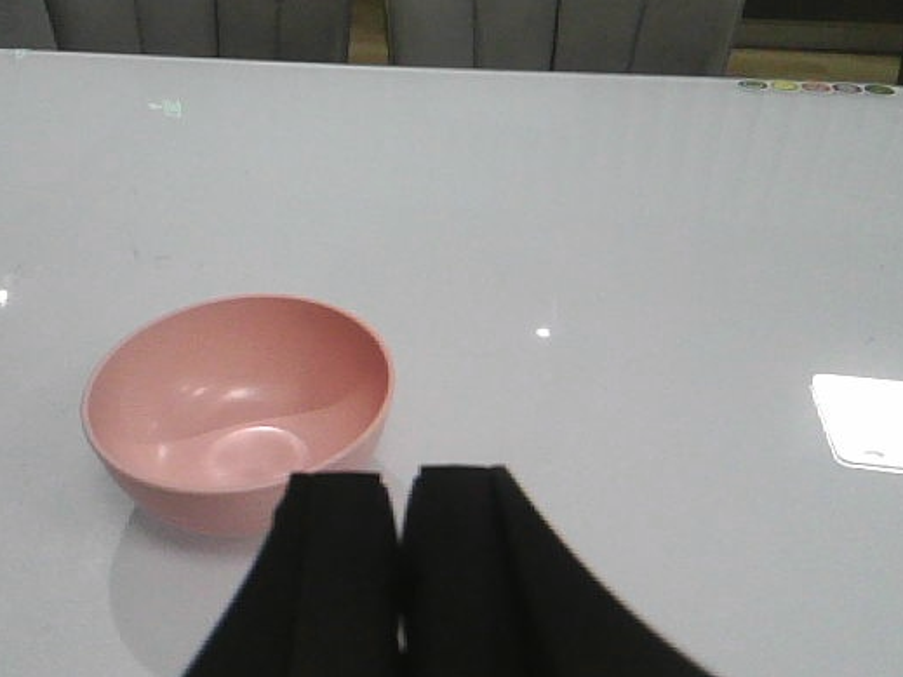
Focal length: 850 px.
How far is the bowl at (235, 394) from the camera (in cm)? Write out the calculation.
Physical span ≈ 13.0 cm
Edges: (122, 484), (359, 322)
Span in pixels = √((359 − 122)² + (484 − 322)²) = 287 px
Distance = focal length × physical span ÷ span in pixels = 850 × 13.0 ÷ 287 = 38.5 cm
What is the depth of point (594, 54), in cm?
123.2
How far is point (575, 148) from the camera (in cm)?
70.9
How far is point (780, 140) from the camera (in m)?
0.716
